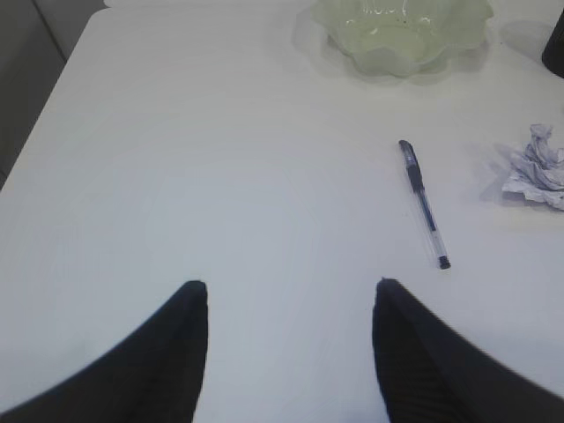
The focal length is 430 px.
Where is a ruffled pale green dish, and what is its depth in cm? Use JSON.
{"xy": [398, 37], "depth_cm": 59.6}
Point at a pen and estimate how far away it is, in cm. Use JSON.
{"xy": [411, 165], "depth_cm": 44.4}
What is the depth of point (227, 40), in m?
0.609
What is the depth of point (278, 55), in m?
0.584
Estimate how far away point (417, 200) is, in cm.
42.5
